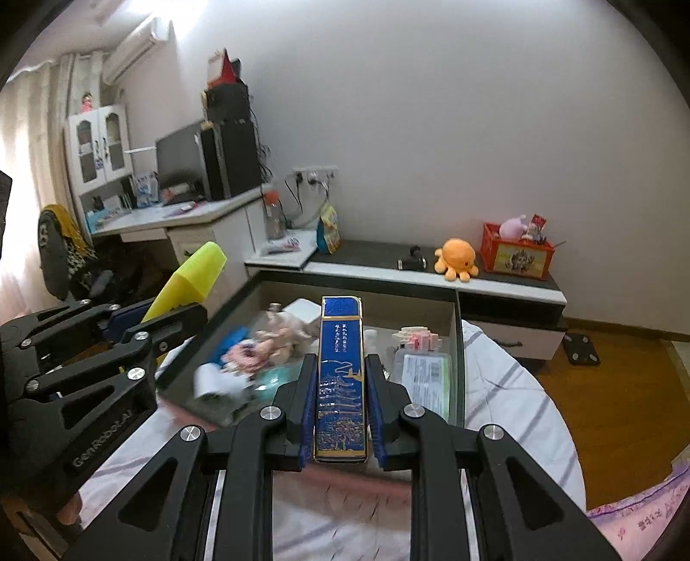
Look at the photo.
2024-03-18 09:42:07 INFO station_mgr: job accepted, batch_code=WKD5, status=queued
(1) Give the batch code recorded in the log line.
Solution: The batch code is WKD5.
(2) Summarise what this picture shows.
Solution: A black gripper holds a decorated blue and gold item in front of an open container of assorted objects, in a room with a desk, a low cabinet and a plush toy.
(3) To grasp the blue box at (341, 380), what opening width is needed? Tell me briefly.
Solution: Best guess: 1.8 cm.
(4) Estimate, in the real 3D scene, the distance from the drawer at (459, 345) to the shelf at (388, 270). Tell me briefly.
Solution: Close to 85.4 cm.
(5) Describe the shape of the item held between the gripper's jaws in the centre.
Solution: It is a slim, upright rectangular block.
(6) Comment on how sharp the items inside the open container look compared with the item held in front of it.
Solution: Blurrier than the held item.
